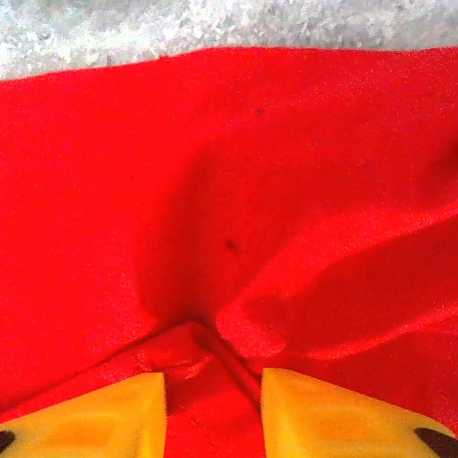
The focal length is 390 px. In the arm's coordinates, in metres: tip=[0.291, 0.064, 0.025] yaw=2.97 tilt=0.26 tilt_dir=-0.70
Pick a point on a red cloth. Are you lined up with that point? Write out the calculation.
Red cloth: pixel (206, 217)
Spot straight below the gripper: (216, 381)
Offset right in the picture ≈ -0.002 m
Offset up in the picture ≈ 0.041 m
Picture right, in the arm's axes = (cos(yaw), sin(yaw)) = (cos(2.97), sin(2.97)) = (-0.985, 0.171)
Picture up, in the arm's axes = (-sin(yaw), cos(yaw)) = (-0.171, -0.985)
Move = offset right × picture right + offset up × picture up = -0.002 × (-0.985, 0.171) + 0.041 × (-0.171, -0.985) = (-0.005, -0.041) m
Goal = tip + move = (0.291, 0.064) + (-0.005, -0.041) = (0.286, 0.023) m
Distance to move = √((-0.005)² + (-0.041)²) = 0.041 m
Lined up (within 0.02 m)? 0.041 ≥ 0.02, so no
